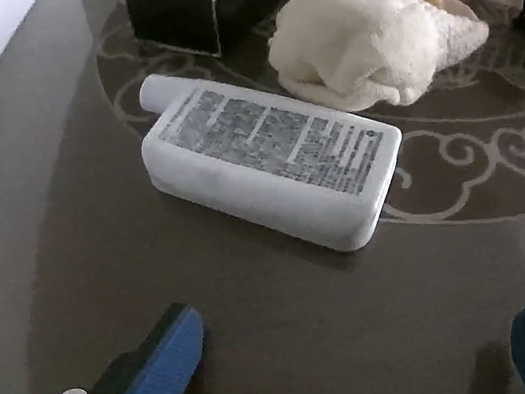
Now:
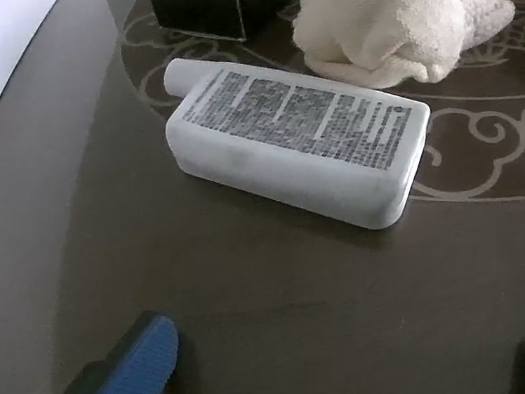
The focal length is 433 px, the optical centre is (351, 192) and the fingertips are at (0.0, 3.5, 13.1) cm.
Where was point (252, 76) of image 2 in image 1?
[227, 96]
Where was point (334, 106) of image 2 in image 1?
[307, 129]
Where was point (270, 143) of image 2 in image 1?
[244, 165]
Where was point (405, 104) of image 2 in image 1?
[377, 129]
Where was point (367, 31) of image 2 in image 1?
[342, 55]
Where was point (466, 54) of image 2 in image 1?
[438, 75]
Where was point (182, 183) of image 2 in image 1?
[155, 201]
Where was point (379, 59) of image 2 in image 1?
[353, 83]
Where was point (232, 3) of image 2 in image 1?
[209, 19]
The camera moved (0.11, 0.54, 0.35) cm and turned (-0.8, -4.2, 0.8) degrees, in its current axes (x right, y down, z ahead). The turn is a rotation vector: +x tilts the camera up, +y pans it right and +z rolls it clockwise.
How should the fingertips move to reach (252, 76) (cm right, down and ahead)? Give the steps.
Same point in image 1: (227, 96)
Lens distortion: small
Without the rotation = (227, 96) rotated by (0.8, 4.2, -0.8) degrees = (259, 93)
Parallax in y = 93 - 76 = 17 px
Pixels from centre = 93 - 192 = -99 px
Depth = (focal length × move down - pixels from centre × move ahead) / parallax = (433 × 0.54 - (-99) × 0.35) / 17 = (233.82 - (-34.65)) / 17 = 268.47 / 17 = 15.8 cm
Right of the camera ≈ -3.8 cm
Down from the camera ≈ -4.4 cm
Offset = (right, down, depth) - fingertips = (-3.8, -4.4, 15.8) - (0.0, 3.5, 13.1) = (-3.8, -7.9, 2.7) cm
If I closed now, would that point be between the fingertips? no
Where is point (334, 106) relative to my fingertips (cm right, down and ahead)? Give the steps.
Same point in image 1: (307, 129)
Lens distortion: small
Without the rotation = (307, 129) rotated by (0.8, 4.2, -0.8) degrees = (338, 124)
Parallax in y = 124 - 106 = 18 px
Pixels from centre = 124 - 192 = -68 px
Depth = (focal length × move down - pixels from centre × move ahead) / parallax = (433 × 0.54 - (-68) × 0.35) / 18 = (233.82 - (-23.8)) / 18 = 257.62 / 18 = 14.3 cm
Right of the camera = (x - centre x) × depth / focal length = (334 - 351) × 14.3 / 433 = -0.6 cm
Down from the camera = (y - centre y) × depth / focal length = (106 - 192) × 14.3 / 433 = -2.8 cm
Offset = (right, down, depth) - fingertips = (-0.6, -2.8, 14.3) - (0.0, 3.5, 13.1) = (-0.6, -6.3, 1.2) cm
If I closed now, would that point be between the fingertips? no
